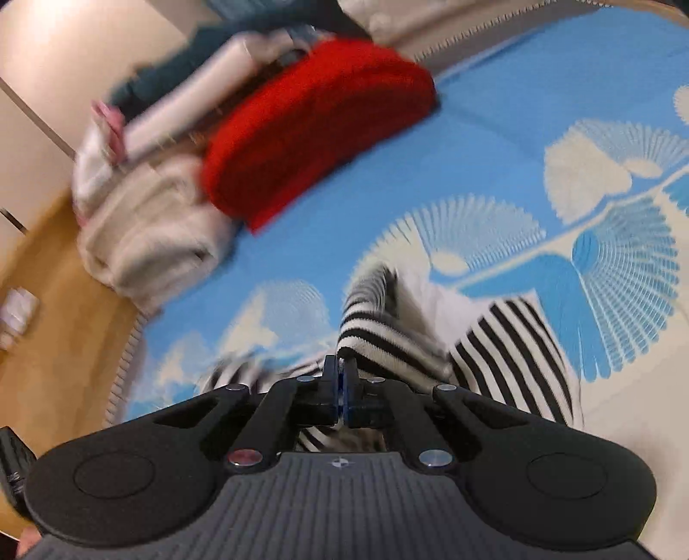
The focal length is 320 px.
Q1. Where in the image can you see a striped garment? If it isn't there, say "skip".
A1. 508,344

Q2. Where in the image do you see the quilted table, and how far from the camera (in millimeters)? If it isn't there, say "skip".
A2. skip

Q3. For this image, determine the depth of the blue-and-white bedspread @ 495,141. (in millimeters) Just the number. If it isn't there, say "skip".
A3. 440

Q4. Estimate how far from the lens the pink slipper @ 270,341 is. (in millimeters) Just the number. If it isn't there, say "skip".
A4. skip

